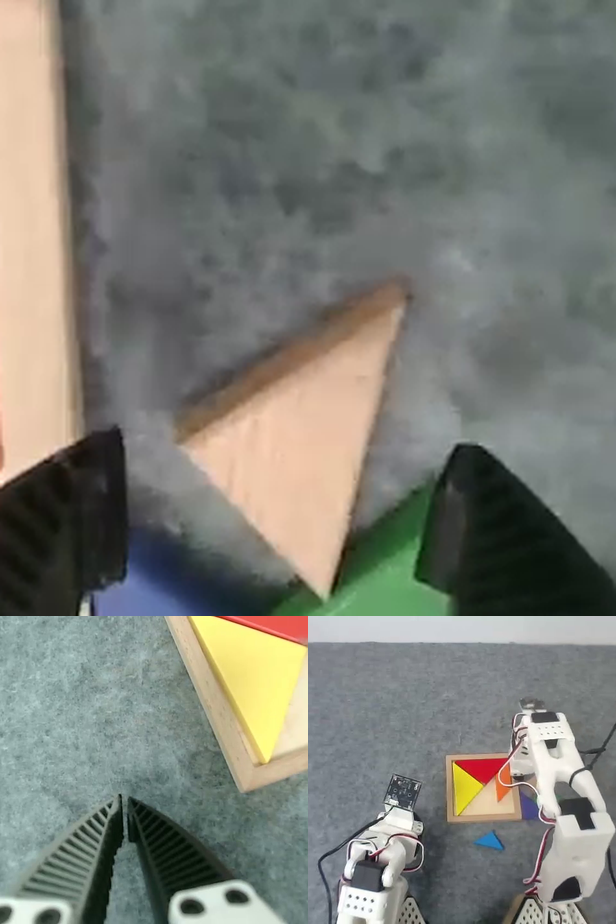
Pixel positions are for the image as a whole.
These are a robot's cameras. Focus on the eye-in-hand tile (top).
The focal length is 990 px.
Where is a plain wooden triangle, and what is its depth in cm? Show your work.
Location: (302, 424)
Edges: (204, 398), (369, 440)
Size in the image = sqrt((369 - 204)^2 + (440 - 398)^2) = 170 px
True size ≈ 2.2 cm
Distance = focal length * true size / size in the image = 990 * 2.2 / 170 = 12.8 cm
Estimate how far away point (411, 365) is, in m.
0.131
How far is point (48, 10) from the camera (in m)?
0.104
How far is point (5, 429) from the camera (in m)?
0.127
